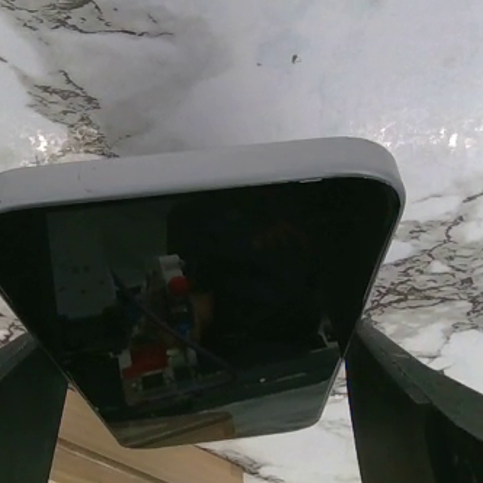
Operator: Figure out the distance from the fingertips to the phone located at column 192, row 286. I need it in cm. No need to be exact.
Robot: 4 centimetres.
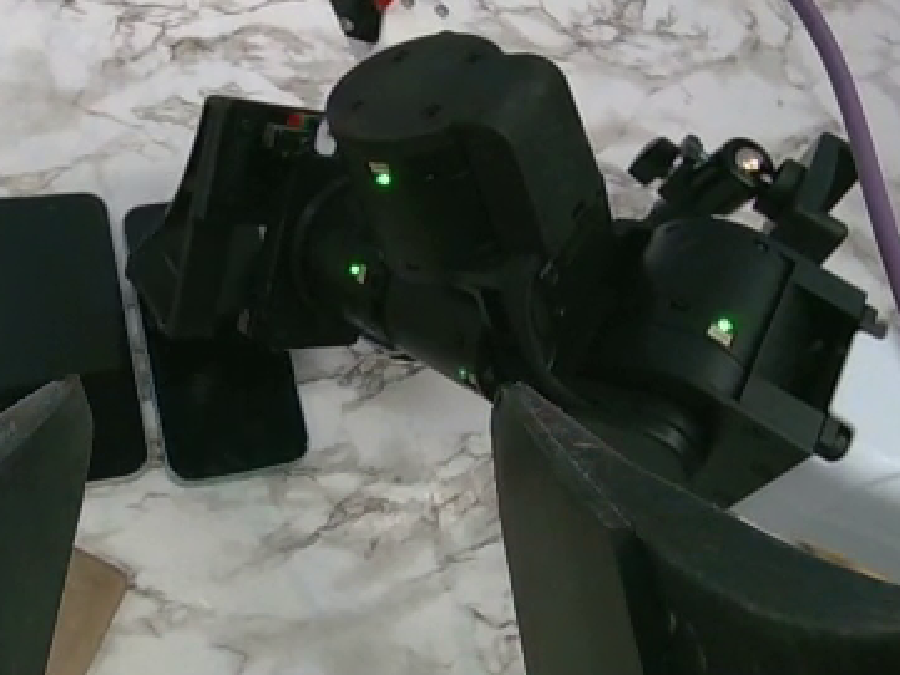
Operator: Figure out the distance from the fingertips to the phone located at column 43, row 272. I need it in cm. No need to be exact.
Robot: 35 centimetres.
